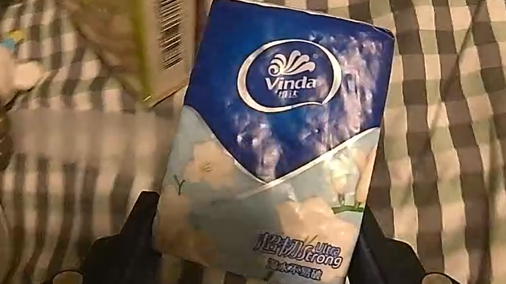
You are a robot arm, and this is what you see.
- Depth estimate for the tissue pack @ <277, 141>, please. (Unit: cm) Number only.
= 9.8
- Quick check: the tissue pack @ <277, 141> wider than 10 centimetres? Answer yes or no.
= No.
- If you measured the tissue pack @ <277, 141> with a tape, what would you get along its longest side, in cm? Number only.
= 7.0
